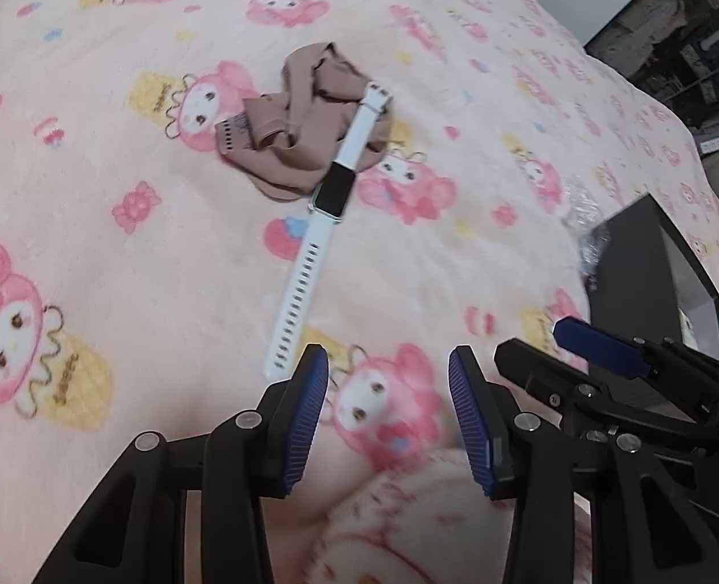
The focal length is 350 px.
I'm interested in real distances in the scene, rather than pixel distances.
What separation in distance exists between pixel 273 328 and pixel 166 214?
88 mm

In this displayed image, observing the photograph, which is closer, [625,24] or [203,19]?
[203,19]

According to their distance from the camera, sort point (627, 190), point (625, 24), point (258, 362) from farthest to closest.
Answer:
point (625, 24)
point (627, 190)
point (258, 362)

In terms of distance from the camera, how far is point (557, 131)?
407 millimetres

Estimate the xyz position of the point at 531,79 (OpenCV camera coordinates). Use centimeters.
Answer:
(27.5, -34.0, 44.3)

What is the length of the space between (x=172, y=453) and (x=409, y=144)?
0.27 metres

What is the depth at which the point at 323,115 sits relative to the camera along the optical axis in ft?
0.72

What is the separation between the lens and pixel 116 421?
0.417 feet

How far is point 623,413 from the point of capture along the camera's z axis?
3.36 inches

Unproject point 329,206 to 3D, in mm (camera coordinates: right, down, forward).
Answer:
(-20, -55, 223)

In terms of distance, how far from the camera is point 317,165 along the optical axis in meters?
0.21

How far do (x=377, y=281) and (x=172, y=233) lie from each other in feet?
0.41

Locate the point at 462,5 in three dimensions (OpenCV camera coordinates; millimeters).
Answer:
(181, -524, 466)

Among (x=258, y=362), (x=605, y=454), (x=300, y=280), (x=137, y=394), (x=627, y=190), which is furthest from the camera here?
(x=627, y=190)

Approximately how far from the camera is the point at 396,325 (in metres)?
0.21

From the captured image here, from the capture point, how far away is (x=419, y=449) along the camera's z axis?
0.19 m

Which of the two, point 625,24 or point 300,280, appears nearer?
point 300,280

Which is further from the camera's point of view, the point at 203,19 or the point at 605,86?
the point at 605,86

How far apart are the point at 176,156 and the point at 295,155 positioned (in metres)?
0.07

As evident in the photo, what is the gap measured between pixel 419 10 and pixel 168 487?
48.3 centimetres

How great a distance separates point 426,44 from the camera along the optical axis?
0.999ft

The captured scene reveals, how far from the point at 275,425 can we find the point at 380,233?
0.562 ft

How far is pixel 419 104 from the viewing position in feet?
0.94
